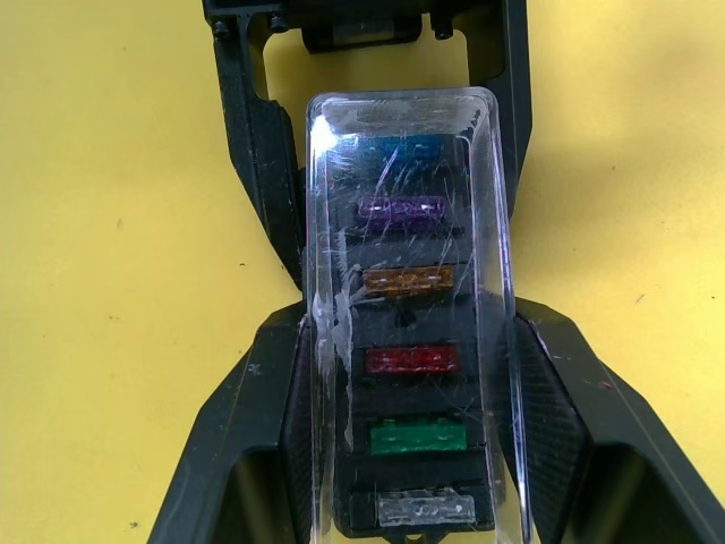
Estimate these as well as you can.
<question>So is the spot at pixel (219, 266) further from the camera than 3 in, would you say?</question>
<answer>yes</answer>
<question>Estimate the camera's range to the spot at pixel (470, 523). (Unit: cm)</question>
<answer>~8.1 cm</answer>
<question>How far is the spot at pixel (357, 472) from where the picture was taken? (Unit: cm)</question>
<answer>~8.4 cm</answer>
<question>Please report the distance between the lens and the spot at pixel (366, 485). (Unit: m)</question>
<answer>~0.083 m</answer>
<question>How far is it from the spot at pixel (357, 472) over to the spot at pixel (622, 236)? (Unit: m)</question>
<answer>~0.102 m</answer>
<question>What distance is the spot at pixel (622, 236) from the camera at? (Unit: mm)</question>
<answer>~130 mm</answer>
